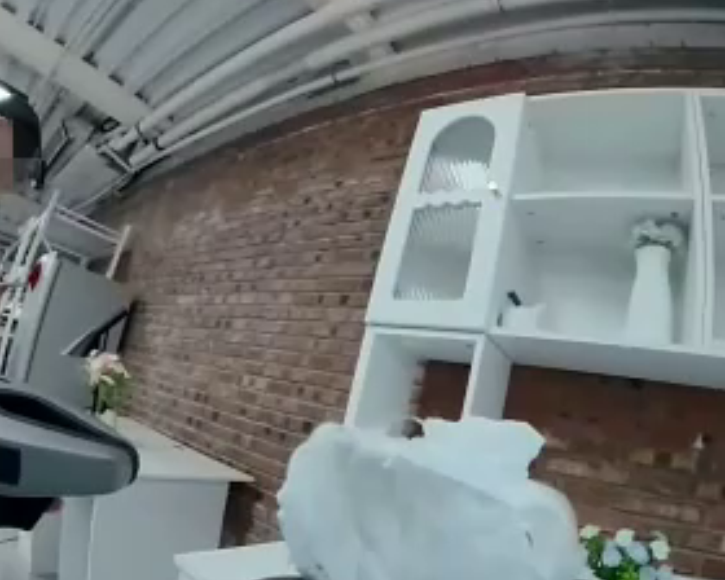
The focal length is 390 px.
Input: Between point <617, 410> and point <247, 469>, which is further from where the shot was taken?
Output: Point <247, 469> is further.
Input: distance from camera to point <710, 280>? Answer in inches.
Output: The depth is 21.1 inches.
Input: Let me check the distance from point <247, 469> to point <81, 309>. Answer in inches.
Output: It's about 60.6 inches.
Input: distance camera point <358, 135>
Answer in inches.
Output: Point <358, 135> sits about 70.7 inches away.
